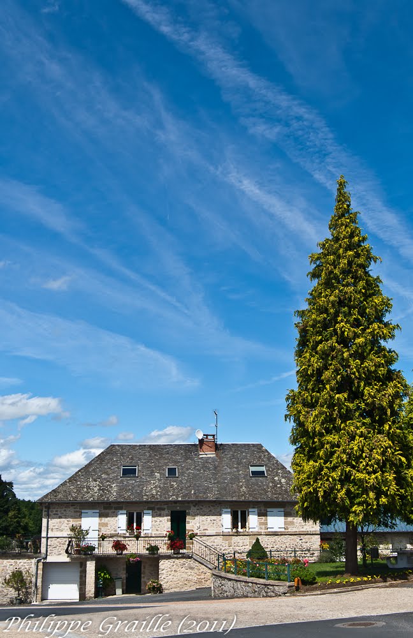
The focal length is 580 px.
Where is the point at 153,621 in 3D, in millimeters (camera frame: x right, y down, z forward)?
(-1293, 7420, 14258)

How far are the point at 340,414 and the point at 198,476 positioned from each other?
14105 mm

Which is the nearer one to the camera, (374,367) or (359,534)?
(374,367)

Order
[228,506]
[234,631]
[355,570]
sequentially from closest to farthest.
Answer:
[234,631]
[355,570]
[228,506]

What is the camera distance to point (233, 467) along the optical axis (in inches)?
1292

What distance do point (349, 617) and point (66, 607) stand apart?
12.7 meters

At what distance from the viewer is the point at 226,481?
1244 inches

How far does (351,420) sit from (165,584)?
13766 mm

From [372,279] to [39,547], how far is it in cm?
2133

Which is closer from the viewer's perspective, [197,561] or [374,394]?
[374,394]

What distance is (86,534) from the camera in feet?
95.5

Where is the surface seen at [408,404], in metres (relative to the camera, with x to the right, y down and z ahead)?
(7.78, 3.27, 22.28)

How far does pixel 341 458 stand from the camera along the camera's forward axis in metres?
18.9

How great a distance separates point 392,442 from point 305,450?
308 centimetres

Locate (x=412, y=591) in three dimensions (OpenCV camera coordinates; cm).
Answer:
(565, 749, 1595)

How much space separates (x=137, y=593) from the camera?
1113 inches

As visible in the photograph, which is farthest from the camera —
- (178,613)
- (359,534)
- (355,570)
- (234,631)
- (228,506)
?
(228,506)

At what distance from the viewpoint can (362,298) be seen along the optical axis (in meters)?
20.8

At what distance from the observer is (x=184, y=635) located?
12250 millimetres

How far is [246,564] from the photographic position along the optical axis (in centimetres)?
2169

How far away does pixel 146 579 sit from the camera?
28391 millimetres

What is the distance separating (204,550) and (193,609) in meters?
13.5

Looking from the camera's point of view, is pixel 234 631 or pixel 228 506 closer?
pixel 234 631
